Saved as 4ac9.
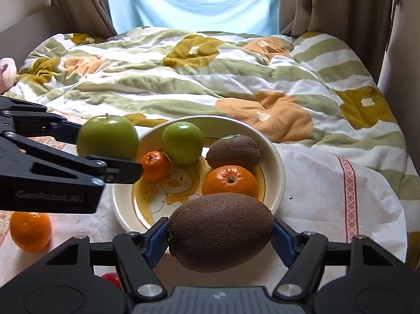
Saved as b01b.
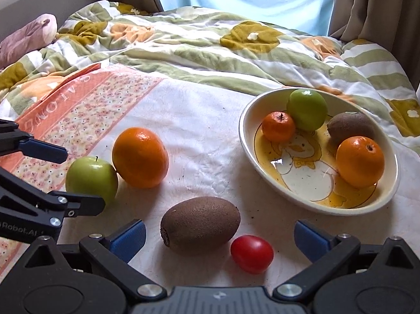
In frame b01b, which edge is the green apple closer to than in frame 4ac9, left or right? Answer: Right
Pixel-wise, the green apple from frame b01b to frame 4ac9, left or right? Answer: Left
